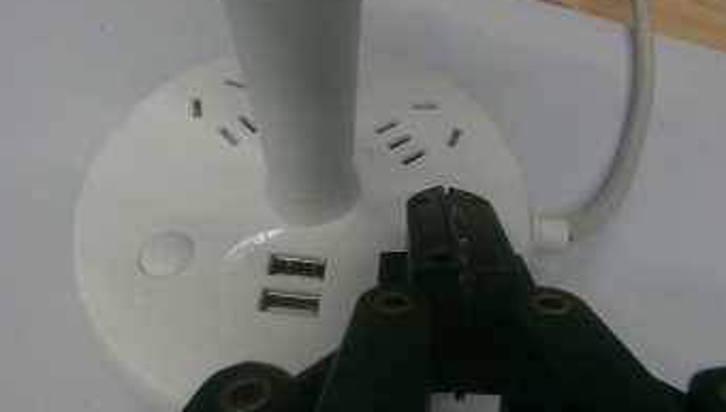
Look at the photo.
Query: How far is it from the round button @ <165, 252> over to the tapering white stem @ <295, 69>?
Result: 6 cm.
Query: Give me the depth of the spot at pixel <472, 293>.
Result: 7 cm.
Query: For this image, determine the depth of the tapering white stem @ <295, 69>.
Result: 8 cm.
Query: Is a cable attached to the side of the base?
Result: Yes, a cable is attached to the right side of the base.
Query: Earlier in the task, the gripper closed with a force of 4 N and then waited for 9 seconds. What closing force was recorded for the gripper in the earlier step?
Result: 4 N
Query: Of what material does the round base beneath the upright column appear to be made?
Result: The base appears to be made of smooth, hard plastic.
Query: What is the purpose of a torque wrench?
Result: A torque wrench is used to tighten a fastener to a specified torque.
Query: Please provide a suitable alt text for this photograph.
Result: A black robotic gripper is positioned over a round white base with power outlets, two USB ports and an upright column.
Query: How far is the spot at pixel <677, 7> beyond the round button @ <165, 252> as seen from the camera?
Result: 15 cm.
